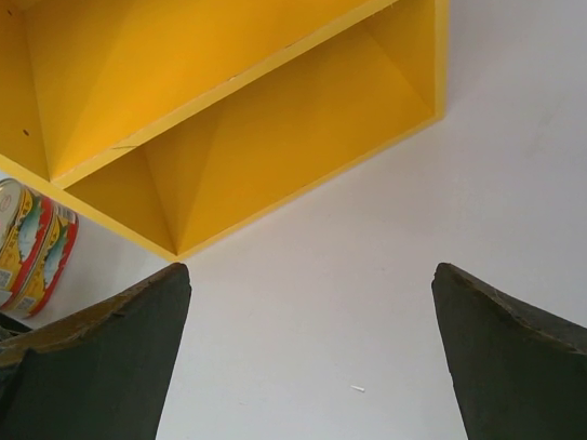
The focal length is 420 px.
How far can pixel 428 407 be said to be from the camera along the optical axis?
0.355 m

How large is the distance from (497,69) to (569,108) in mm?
88

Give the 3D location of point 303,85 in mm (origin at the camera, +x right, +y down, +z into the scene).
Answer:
(13, -167, 526)

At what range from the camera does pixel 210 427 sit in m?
0.406

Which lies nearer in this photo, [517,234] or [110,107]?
[110,107]

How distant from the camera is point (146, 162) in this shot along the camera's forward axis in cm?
53.9

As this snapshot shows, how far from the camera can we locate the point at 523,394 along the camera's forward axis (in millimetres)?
84

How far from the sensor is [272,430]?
38.7cm

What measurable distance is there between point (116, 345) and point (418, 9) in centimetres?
37.0

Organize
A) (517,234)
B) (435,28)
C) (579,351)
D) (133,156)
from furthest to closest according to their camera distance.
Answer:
1. (133,156)
2. (517,234)
3. (435,28)
4. (579,351)

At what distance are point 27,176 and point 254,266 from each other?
225 mm

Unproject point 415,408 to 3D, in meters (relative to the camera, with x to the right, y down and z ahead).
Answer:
(0.106, 0.163, 0.358)

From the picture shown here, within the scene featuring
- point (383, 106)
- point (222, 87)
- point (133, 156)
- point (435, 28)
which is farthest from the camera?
point (133, 156)

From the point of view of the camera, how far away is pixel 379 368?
0.380 m

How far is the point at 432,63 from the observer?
1.284 ft

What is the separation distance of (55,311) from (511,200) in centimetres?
52.7

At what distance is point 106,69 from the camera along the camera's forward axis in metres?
0.359

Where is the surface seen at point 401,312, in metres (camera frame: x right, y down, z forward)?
(0.102, 0.088, 0.393)

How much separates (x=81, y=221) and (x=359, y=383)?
409 millimetres

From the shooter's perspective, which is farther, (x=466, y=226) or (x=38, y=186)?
(x=466, y=226)

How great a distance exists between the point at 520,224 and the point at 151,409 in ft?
1.240

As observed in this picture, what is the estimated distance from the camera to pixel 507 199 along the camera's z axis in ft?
1.323

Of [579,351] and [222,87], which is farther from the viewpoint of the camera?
[222,87]
